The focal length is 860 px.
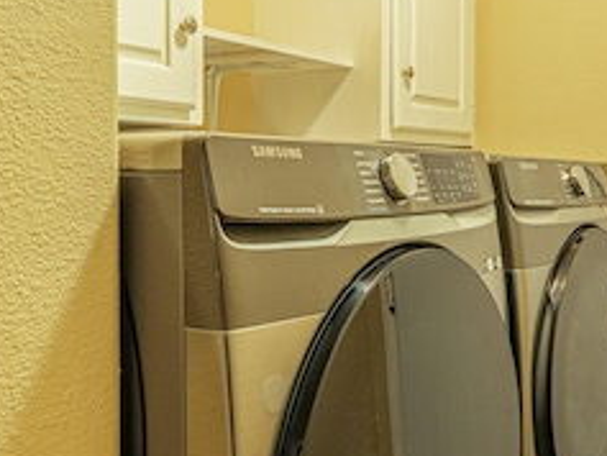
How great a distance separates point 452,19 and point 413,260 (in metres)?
1.41

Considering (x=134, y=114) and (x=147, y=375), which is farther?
(x=134, y=114)

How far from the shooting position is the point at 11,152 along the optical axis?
783mm

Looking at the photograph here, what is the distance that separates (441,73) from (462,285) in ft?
4.00

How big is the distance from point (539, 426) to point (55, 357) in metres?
0.88

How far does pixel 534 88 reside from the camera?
94.8 inches

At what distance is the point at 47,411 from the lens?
827 millimetres

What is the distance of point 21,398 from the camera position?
0.80 meters

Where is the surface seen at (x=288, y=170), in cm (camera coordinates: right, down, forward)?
(-1, -6, 96)

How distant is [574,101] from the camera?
233cm

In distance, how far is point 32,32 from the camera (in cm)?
80

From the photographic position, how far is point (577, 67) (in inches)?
91.3

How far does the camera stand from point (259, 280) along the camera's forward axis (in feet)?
2.93

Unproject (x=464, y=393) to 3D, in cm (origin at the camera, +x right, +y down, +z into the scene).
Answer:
(22, 22, 115)

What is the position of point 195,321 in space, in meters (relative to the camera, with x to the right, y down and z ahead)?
(-0.10, 0.09, 0.88)

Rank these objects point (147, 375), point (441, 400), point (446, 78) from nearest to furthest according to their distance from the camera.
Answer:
point (147, 375) → point (441, 400) → point (446, 78)

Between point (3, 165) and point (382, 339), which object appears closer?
point (3, 165)

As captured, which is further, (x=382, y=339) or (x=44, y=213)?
(x=382, y=339)

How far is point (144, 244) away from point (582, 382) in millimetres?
992

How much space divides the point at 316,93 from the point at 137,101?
722mm

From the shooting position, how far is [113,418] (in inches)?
35.2

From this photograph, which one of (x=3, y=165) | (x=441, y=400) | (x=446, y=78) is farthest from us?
(x=446, y=78)

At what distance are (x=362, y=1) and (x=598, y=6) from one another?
0.71m
